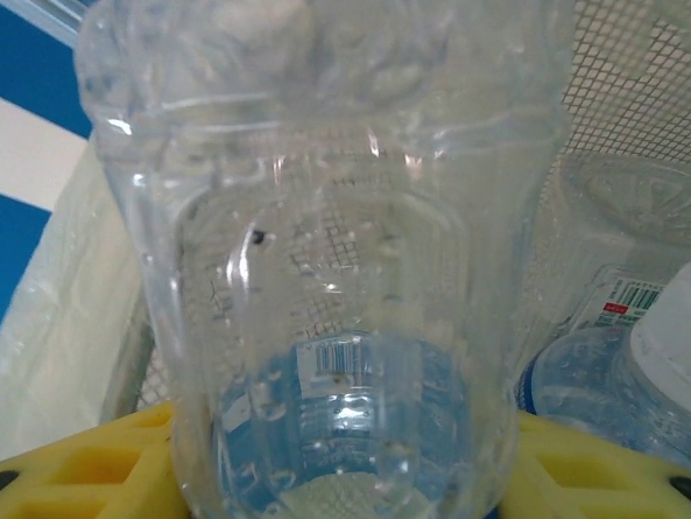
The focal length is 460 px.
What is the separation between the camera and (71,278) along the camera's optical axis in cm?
64.0

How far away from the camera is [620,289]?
0.463 feet

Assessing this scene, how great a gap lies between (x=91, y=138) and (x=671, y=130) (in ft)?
2.183

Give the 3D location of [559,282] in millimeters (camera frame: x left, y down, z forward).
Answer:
(-72, 8, 155)

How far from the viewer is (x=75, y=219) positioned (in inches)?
24.59

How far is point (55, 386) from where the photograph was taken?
65.6 cm

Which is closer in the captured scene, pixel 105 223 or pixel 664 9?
pixel 664 9

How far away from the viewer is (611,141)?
14.3cm

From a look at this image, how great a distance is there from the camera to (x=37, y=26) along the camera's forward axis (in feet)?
1.777

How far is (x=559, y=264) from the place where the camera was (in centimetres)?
15.7

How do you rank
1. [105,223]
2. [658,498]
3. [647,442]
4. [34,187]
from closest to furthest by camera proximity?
1. [658,498]
2. [647,442]
3. [34,187]
4. [105,223]

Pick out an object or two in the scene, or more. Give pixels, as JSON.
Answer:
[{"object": "clear bottle", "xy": [326, 272]}]

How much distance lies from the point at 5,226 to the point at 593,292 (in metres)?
0.662

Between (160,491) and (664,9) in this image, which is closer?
(160,491)

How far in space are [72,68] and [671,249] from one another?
678 mm

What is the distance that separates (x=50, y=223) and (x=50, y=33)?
0.238m

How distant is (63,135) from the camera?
1.937 feet

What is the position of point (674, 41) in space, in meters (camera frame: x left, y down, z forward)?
(-0.081, -0.053, 0.113)
